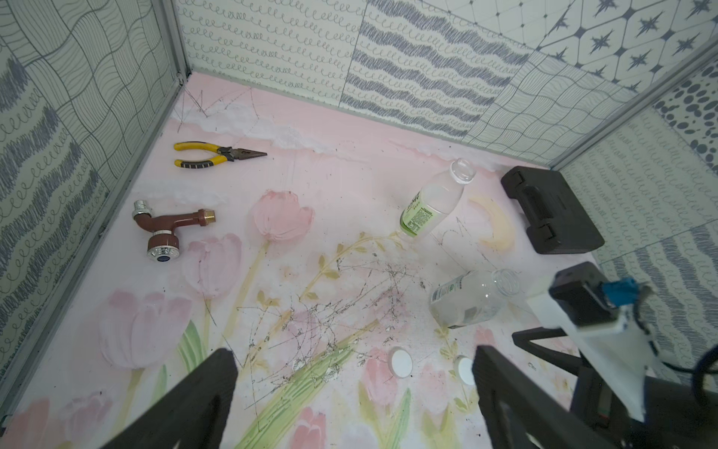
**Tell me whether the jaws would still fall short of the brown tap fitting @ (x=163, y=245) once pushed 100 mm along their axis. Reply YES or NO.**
YES

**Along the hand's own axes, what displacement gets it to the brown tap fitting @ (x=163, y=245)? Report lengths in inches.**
left by 10.7 in, down by 4.2 in, forward by 9.5 in

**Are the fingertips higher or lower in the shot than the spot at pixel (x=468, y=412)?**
higher

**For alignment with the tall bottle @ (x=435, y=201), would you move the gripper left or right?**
right

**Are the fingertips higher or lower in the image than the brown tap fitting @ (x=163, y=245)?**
lower

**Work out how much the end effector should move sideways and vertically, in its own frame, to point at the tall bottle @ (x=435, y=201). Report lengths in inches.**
right by 5.4 in, down by 3.3 in

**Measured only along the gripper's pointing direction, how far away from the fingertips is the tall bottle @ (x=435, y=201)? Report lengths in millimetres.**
335 mm

